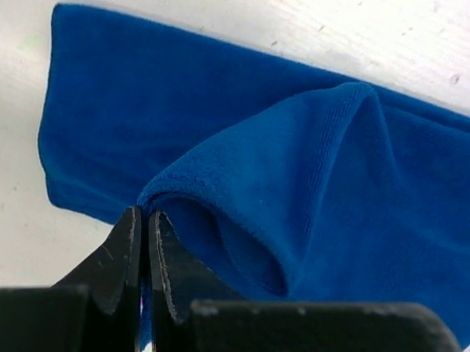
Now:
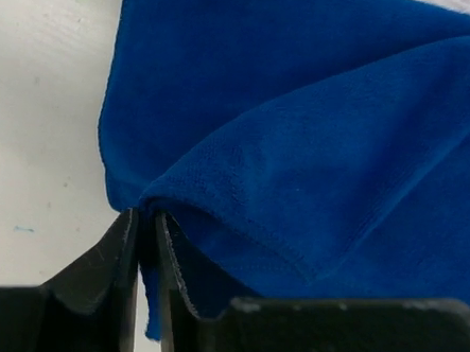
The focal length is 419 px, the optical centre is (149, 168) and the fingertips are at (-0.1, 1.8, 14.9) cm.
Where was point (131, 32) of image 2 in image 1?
[59, 70]
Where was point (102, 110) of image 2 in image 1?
[40, 127]
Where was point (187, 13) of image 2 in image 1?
[95, 56]
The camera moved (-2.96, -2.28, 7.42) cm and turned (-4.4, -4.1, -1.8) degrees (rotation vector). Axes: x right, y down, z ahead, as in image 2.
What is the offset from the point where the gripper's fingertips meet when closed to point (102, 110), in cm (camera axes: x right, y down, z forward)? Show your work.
Match in image 1: (40, 127)
Lens distortion: small
With the camera's turn undone = (40, 127) rotated by (4.4, 4.1, 1.8) degrees = (72, 92)
Parallax in x = 72 - 102 = -30 px
Pixels from centre = 72 - 149 = -77 px
Depth = (focal length * move right - pixels from centre * move ahead) / parallax = (419 * (-2.96) - (-77) * 7.42) / (-30) = (-1240.24 - (-571.34)) / (-30) = -668.9 / (-30) = 22.3 cm
Right of the camera = (x - centre x) * depth / focal length = (102 - 149) * 22.3 / 419 = -2.5 cm
Down from the camera = (y - centre y) * depth / focal length = (110 - 168) * 22.3 / 419 = -3.1 cm
From the fingertips = (right, down, depth) - fingertips = (-2.5, -3.1, 22.3) - (-0.1, 1.8, 14.9) = (-2.4, -4.9, 7.4) cm
Would the fingertips close on that exact spot? no
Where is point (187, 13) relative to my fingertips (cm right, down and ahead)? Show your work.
Match in image 1: (95, 56)
Lens distortion: small
With the camera's turn undone = (95, 56) rotated by (4.4, 4.1, 1.8) degrees = (128, 20)
Parallax in x = 128 - 187 = -59 px
Pixels from centre = 128 - 149 = -21 px
Depth = (focal length * move right - pixels from centre * move ahead) / parallax = (419 * (-2.96) - (-21) * 7.42) / (-59) = (-1240.24 - (-155.82)) / (-59) = -1084.42 / (-59) = 18.4 cm
Right of the camera = (x - centre x) * depth / focal length = (187 - 149) * 18.4 / 419 = 1.7 cm
Down from the camera = (y - centre y) * depth / focal length = (13 - 168) * 18.4 / 419 = -6.8 cm
From the fingertips = (right, down, depth) - fingertips = (1.7, -6.8, 18.4) - (-0.1, 1.8, 14.9) = (1.8, -8.6, 3.5) cm
Would the fingertips close on that exact spot? no
